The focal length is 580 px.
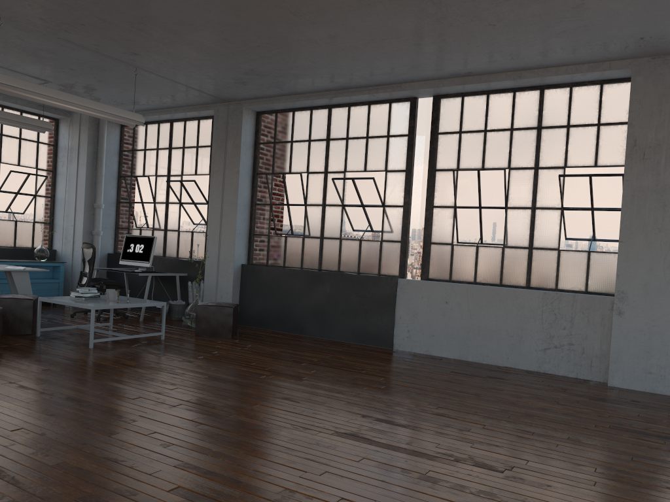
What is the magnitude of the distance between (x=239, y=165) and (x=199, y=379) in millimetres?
4172

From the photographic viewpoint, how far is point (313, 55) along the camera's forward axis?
6246 mm

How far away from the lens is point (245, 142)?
844cm

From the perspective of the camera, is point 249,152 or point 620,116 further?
point 249,152

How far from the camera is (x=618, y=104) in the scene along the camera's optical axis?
6090 mm

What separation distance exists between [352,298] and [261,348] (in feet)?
4.78

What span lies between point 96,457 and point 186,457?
461mm

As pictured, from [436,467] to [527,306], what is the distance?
142 inches

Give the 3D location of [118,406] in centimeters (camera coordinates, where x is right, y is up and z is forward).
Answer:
(-150, -97, 403)

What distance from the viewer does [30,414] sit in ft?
12.2

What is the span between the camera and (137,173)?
32.7ft

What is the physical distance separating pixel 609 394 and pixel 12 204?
9307 millimetres

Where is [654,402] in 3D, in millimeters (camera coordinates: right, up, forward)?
(2872, -1216, 5212)

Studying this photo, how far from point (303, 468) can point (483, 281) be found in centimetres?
429

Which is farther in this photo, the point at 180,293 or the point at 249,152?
the point at 180,293

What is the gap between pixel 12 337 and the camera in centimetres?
638

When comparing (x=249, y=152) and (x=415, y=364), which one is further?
(x=249, y=152)

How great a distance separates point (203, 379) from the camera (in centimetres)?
499

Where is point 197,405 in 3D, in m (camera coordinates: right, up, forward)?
(-0.99, -1.00, 4.17)

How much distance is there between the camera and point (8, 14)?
560 cm

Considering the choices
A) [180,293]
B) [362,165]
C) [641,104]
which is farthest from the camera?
[180,293]

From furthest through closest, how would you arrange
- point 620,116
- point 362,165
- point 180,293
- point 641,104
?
point 180,293 > point 362,165 > point 620,116 > point 641,104

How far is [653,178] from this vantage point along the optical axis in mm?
5625
